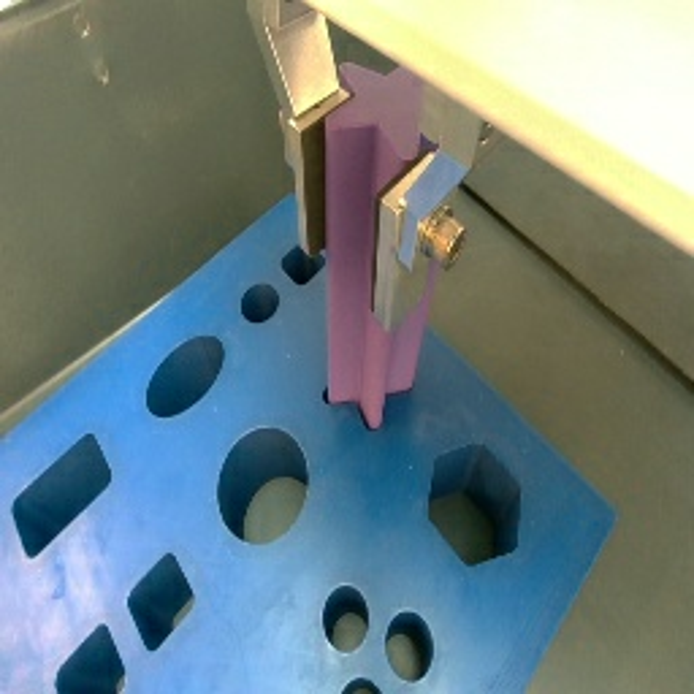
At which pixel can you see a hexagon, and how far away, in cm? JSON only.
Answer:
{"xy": [467, 511], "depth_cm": 23.3}

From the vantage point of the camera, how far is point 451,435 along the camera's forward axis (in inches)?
7.98

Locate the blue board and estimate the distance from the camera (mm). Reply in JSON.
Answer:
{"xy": [367, 532], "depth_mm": 185}

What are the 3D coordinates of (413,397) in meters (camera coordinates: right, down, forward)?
(0.037, 0.019, 0.213)

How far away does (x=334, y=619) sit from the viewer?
18.6 cm

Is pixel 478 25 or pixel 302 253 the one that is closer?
pixel 478 25

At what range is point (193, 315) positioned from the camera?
24.6 cm

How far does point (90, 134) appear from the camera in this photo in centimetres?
25.3

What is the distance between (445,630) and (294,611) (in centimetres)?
6.1

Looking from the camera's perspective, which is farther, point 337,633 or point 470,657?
point 337,633

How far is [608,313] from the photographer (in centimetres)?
28.5

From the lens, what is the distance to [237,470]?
0.710ft

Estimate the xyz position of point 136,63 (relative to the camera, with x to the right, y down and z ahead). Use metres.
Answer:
(-0.122, -0.129, 0.254)

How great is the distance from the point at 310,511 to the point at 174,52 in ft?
0.741

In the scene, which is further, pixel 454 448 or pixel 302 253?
pixel 302 253

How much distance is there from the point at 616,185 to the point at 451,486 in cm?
17.8

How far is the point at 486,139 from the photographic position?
0.304ft

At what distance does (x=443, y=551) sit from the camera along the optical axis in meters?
0.179

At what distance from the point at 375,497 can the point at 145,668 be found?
0.107 m
